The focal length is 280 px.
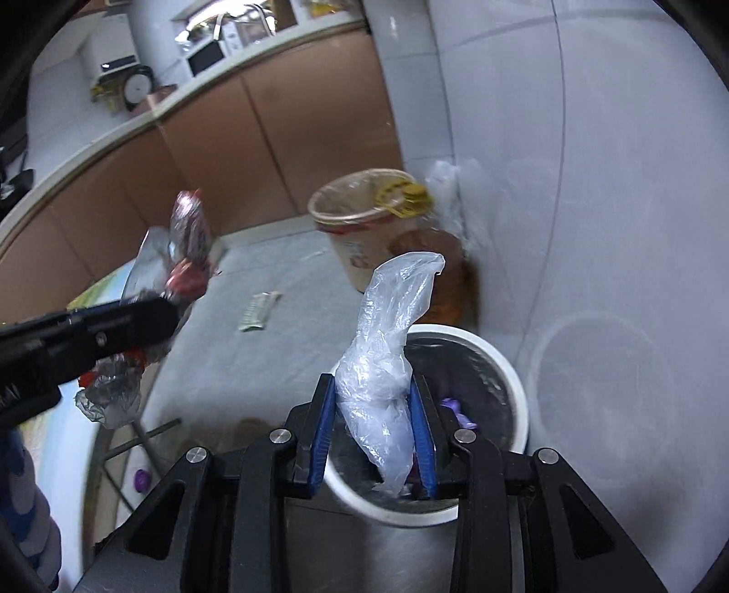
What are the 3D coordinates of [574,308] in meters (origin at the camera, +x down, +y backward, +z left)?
(-0.002, -0.158, -0.140)

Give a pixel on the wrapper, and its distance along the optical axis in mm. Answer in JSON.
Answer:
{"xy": [187, 237], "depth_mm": 103}

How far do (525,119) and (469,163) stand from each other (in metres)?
0.337

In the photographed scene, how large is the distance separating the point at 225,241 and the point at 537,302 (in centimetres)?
129.8

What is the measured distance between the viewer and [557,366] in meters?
0.189

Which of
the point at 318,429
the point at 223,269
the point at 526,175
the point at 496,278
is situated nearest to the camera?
the point at 318,429

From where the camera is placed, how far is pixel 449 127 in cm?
58.9

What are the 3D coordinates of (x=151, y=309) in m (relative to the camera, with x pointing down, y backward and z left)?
(-0.001, -0.086, 0.086)

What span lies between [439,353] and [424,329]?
0.138 feet

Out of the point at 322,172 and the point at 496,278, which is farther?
the point at 322,172

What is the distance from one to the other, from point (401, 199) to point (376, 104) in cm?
49.7

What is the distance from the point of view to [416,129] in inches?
24.22

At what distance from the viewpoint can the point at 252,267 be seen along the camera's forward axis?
1.051 metres

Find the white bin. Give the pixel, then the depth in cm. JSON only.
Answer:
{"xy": [515, 379], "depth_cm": 28.3}

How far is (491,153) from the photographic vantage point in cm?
30.2

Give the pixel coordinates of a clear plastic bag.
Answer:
(387, 338)

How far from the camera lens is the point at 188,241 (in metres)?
0.103

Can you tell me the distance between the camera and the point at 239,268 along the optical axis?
1.072m

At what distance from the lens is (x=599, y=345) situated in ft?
0.411

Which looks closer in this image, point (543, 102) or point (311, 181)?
point (543, 102)
